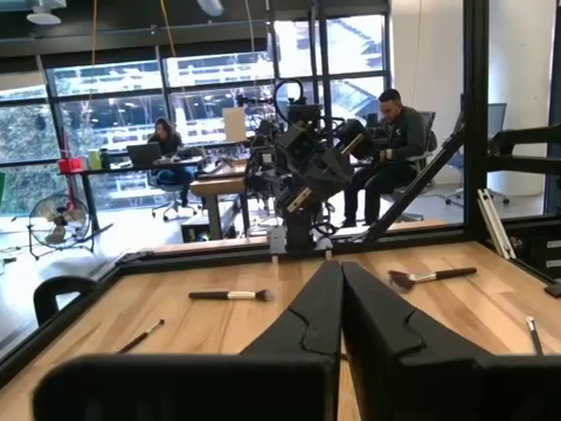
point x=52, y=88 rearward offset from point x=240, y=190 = 248 centimetres
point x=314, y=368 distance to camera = 3 centimetres
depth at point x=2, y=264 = 377 centimetres
